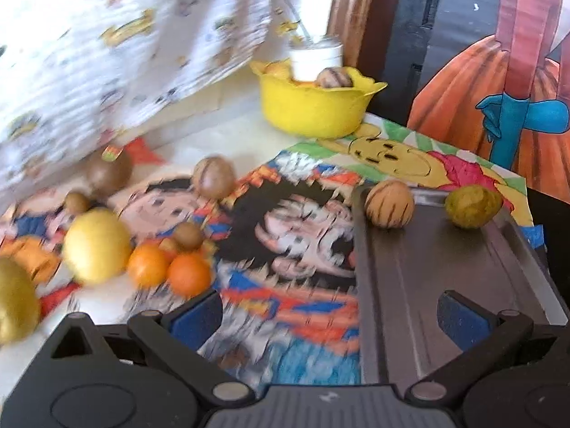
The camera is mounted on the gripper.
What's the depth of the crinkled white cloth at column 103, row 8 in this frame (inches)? 8.4
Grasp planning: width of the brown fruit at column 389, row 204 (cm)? 5.1
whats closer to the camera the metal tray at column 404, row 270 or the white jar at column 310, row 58 metal tray
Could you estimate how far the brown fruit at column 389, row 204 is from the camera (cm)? 33.5
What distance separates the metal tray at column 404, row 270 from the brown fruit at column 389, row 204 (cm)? 7.0
